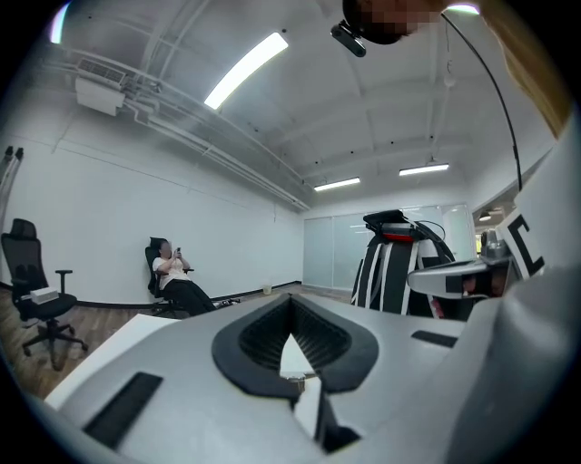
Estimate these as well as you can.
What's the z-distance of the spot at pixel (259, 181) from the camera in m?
3.10 m.
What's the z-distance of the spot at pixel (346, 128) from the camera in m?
2.57 m.
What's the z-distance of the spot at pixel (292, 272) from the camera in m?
4.54 m.
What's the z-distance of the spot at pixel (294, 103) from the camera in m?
2.08 m.
